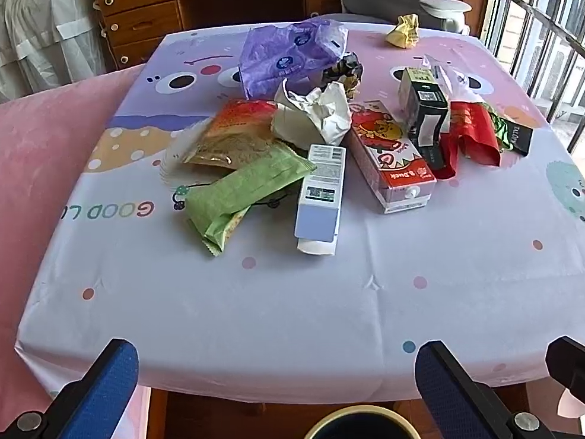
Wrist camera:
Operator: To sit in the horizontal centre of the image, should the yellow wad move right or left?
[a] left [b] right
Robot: [a] left
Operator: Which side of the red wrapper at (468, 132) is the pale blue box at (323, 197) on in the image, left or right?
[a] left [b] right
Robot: [a] left
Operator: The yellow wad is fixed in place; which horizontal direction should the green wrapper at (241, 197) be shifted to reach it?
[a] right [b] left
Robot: [a] right
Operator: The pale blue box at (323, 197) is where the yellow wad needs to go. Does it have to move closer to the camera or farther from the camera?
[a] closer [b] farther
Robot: [a] closer
